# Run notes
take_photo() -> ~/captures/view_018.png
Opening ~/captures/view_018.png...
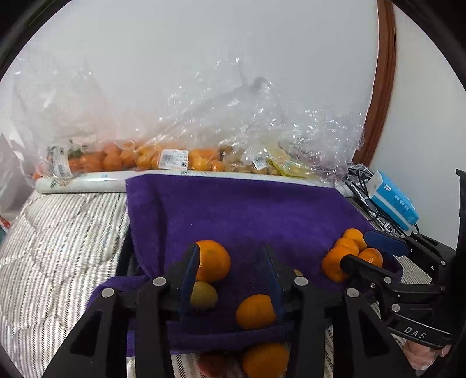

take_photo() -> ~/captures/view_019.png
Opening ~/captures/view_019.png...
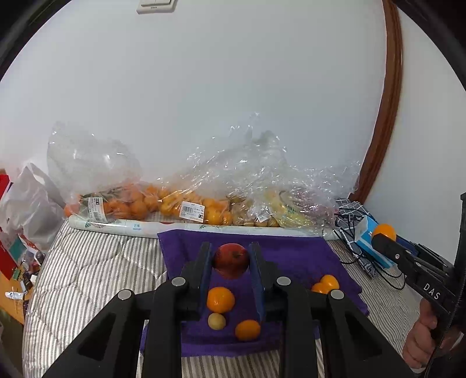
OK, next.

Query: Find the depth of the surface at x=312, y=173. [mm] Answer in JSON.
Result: {"result_mm": 389}
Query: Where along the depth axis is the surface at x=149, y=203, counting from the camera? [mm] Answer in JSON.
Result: {"result_mm": 379}
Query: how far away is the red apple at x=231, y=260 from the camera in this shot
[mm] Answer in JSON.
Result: {"result_mm": 109}
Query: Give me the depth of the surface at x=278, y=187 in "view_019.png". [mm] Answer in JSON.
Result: {"result_mm": 420}
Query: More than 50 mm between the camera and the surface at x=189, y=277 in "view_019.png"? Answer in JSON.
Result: {"result": true}
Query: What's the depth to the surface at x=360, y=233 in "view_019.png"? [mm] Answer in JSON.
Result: {"result_mm": 384}
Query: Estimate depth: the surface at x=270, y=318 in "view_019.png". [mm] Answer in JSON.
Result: {"result_mm": 66}
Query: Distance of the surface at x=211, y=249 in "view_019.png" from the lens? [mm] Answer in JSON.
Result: {"result_mm": 112}
